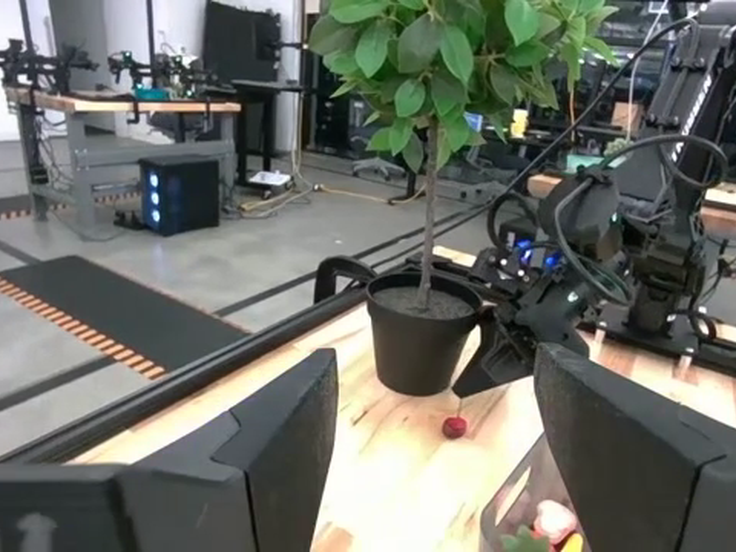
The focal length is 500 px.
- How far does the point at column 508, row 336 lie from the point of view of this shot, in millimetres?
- 444 millimetres
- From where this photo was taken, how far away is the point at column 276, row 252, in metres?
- 3.567 metres
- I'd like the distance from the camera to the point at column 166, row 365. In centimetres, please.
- 211.8 centimetres
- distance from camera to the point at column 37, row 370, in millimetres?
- 2010 millimetres
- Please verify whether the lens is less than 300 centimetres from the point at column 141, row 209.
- no
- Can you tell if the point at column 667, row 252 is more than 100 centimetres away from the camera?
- no
